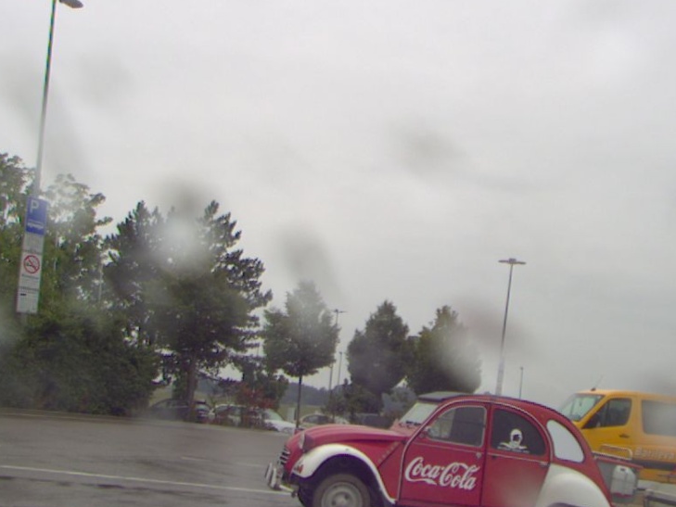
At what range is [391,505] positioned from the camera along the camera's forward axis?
348 inches

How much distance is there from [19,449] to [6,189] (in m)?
44.2

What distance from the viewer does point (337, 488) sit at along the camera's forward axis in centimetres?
883

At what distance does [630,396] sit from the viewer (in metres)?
21.2

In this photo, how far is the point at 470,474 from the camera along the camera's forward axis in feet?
30.0

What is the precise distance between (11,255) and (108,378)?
2253 cm

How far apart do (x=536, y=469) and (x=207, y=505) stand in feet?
11.4

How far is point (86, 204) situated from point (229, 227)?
12.0 metres

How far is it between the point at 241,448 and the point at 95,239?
41939 mm

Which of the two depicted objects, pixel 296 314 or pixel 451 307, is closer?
pixel 296 314

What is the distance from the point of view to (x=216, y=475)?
12518mm

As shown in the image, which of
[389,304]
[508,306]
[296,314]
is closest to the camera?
[296,314]

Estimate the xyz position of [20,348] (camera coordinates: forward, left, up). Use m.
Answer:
(22.34, 7.79, -2.23)

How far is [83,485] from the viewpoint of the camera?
32.5 feet

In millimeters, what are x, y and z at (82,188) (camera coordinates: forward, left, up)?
(57301, 15655, 3719)

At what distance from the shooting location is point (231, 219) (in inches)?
2135

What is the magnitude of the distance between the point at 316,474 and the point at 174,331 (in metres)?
19.5

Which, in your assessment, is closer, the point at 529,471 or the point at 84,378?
the point at 529,471

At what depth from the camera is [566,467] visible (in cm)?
936

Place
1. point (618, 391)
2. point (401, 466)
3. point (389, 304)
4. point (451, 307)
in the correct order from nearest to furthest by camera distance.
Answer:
1. point (401, 466)
2. point (618, 391)
3. point (389, 304)
4. point (451, 307)

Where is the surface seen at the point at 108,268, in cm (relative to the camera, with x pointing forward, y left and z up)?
(5149, 1280, -86)

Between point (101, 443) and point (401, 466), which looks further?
point (101, 443)

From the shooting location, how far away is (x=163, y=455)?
1443 centimetres
